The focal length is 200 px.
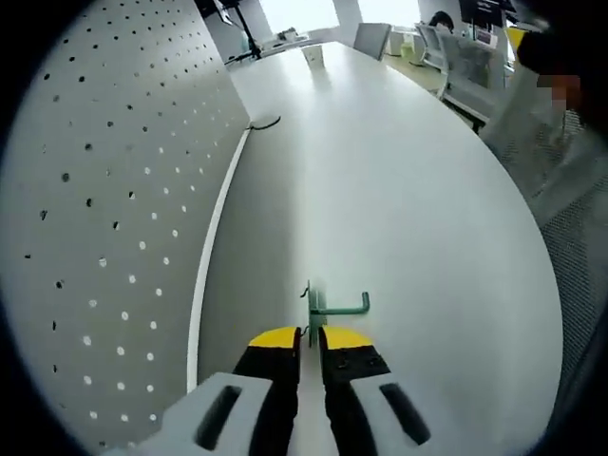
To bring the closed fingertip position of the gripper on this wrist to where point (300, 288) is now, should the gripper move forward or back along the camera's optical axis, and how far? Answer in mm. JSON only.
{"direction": "forward", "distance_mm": 21}

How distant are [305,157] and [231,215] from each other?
0.354 ft

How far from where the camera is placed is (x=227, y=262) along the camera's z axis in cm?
17.3

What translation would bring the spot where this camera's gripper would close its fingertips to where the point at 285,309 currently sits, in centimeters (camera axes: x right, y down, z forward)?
(-1.3, 0.6, 1.5)

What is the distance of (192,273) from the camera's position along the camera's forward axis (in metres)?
0.156

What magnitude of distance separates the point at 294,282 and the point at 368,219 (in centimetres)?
7.8

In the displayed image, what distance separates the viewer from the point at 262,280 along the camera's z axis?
156mm

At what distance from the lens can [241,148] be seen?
27.7 cm

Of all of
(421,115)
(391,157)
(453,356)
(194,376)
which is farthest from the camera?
(421,115)

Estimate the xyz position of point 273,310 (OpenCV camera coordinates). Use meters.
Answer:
(-0.026, 0.058, 0.141)

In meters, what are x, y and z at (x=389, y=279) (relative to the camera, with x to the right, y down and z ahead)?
(0.058, 0.034, 0.131)

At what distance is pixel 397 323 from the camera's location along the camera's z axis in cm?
11.4

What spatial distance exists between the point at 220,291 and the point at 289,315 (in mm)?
67

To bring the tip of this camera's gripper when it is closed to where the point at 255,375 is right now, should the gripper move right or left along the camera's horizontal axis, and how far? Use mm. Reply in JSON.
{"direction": "left", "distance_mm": 16}

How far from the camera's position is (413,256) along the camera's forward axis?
13.5 cm

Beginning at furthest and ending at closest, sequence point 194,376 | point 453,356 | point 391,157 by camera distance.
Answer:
1. point 391,157
2. point 194,376
3. point 453,356

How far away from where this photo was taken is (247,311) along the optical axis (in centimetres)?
14.5

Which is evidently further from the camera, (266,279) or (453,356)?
(266,279)

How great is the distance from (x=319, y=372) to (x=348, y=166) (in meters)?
0.188

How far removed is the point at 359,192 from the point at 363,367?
14.9 centimetres

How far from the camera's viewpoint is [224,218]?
20.5cm

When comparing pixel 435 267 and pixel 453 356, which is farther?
pixel 435 267

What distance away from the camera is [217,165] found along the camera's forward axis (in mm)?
213

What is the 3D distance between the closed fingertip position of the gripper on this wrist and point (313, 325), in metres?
0.015

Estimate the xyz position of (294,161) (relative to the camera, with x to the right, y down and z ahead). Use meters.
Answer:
(-0.015, -0.084, 0.227)

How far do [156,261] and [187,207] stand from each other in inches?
2.45

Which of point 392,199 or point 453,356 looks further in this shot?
point 392,199
